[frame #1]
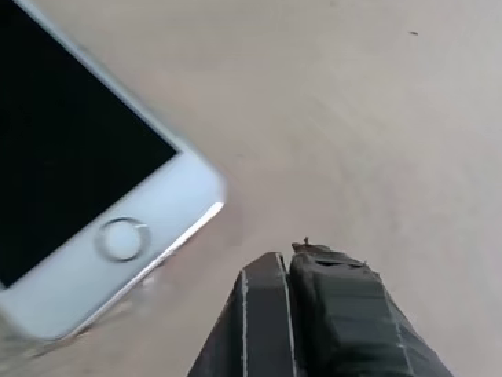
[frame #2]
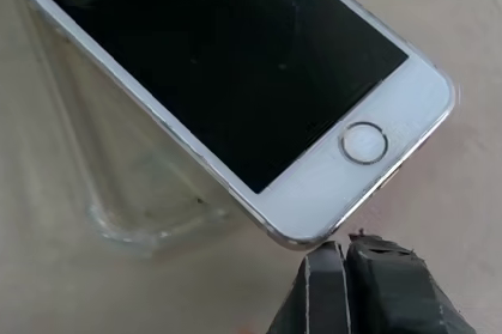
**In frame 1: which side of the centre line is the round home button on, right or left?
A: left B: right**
A

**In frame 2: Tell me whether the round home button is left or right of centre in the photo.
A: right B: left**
A

